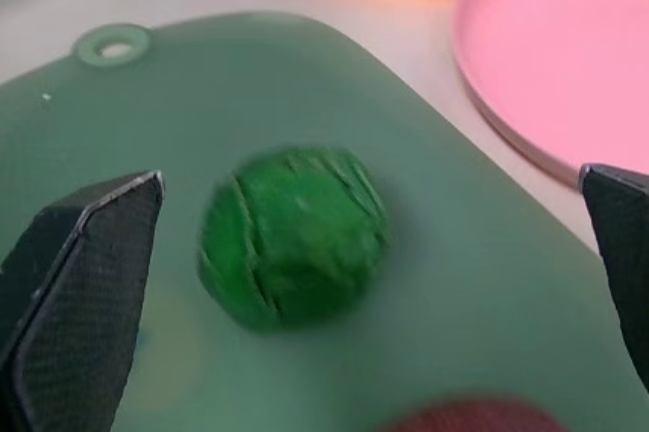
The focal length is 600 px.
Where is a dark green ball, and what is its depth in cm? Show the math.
Location: (296, 228)
Edge pixels: (200, 239), (387, 239)
Span in the image = 387 - 200 = 187 px
Actual span ≈ 5.5 cm
Depth = focal length × actual span / span in the image = 600 × 5.5 / 187 = 17.6 cm
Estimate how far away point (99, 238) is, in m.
0.073
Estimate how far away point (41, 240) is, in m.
0.069
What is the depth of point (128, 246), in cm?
8.4
